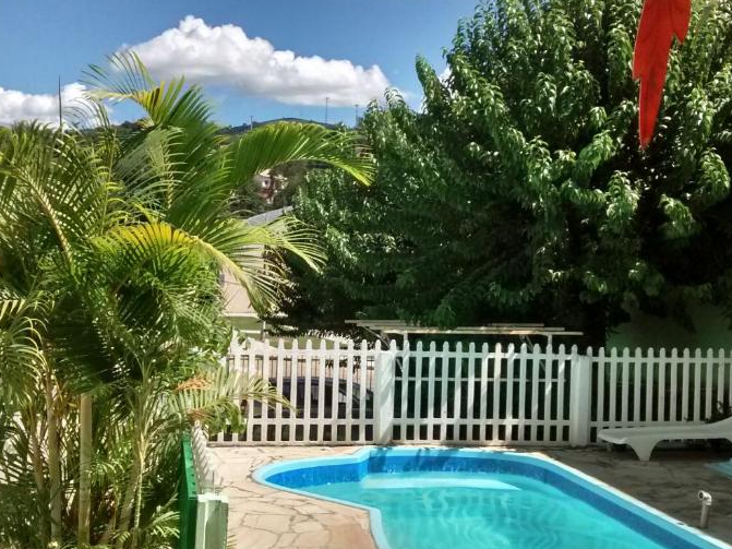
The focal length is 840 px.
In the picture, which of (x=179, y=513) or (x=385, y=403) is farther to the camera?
(x=385, y=403)

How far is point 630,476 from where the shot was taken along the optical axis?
378 inches

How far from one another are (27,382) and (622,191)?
323 inches

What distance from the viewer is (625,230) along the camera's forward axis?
438 inches

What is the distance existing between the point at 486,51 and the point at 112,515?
30.3 ft

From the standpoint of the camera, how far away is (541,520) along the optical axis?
29.0 ft

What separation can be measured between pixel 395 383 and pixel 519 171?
335 cm

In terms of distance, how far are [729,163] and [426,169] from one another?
403cm

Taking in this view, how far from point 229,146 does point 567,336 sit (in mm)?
9131

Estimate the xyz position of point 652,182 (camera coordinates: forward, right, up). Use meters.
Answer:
(11.60, 3.83, 1.23)

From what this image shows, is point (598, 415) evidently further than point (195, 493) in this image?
Yes

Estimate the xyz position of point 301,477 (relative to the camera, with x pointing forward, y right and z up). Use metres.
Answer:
(9.91, -0.76, -2.40)

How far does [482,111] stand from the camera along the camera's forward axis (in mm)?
11006

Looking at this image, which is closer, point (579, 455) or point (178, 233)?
point (178, 233)

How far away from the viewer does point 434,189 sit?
1148cm

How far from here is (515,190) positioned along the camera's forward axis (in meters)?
11.1

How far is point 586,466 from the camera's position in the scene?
10.0 m

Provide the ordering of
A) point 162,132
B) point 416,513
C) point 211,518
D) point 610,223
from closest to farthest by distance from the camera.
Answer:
point 211,518 → point 162,132 → point 416,513 → point 610,223

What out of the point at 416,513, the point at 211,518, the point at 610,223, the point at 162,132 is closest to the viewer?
the point at 211,518

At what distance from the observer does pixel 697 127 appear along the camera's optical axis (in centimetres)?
1074

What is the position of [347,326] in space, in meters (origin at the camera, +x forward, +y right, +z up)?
(18.62, -0.42, -1.16)

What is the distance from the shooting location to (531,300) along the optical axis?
1244 centimetres

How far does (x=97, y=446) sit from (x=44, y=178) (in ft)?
5.20
